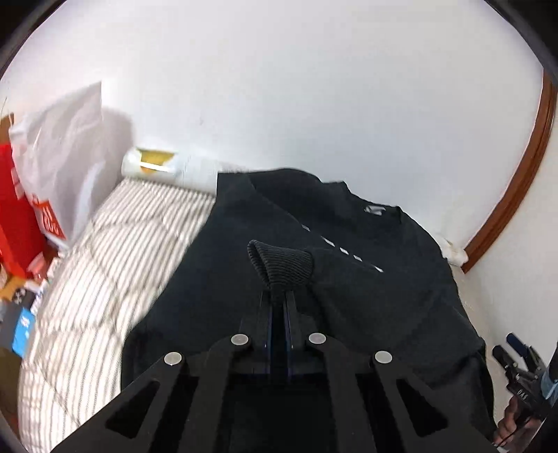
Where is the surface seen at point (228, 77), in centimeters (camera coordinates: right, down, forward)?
(-7.1, -24.3, 24.9)

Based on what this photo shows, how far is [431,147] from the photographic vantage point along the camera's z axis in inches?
13.02

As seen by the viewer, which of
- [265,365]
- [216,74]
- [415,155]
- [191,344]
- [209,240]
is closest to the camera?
[265,365]

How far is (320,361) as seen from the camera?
0.067 m

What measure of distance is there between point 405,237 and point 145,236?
0.454 meters

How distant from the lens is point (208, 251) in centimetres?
19.6

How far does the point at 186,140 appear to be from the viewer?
0.309 metres

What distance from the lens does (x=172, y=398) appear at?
0.150ft

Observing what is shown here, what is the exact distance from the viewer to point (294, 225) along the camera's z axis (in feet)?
0.932

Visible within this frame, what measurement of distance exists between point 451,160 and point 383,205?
21.9 cm

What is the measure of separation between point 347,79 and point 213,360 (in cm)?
37.6

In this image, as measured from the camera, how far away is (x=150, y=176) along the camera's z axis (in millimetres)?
280

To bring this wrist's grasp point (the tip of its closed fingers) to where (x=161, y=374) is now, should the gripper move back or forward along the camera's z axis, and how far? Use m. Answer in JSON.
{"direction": "back", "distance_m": 0.077}

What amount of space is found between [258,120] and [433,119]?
339mm

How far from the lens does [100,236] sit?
0.196 m

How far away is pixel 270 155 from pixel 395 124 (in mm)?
237

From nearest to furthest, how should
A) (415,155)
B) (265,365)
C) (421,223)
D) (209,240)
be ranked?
(265,365) → (209,240) → (415,155) → (421,223)

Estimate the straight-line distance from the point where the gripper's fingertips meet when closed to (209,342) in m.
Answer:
0.059

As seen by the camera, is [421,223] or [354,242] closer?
[354,242]

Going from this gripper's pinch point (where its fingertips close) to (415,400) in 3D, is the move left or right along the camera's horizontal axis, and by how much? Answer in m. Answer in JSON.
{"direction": "right", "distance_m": 0.044}

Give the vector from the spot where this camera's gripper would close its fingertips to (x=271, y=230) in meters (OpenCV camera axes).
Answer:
(-0.006, -0.046, 0.126)

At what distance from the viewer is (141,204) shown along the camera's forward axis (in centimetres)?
25.5

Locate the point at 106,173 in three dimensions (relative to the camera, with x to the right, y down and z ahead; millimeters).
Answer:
(-286, -112, 267)

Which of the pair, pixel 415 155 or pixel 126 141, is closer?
pixel 126 141

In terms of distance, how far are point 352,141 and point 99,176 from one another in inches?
17.19

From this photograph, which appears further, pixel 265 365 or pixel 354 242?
pixel 354 242

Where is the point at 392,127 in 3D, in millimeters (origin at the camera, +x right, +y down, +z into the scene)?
(210, -204, 309)
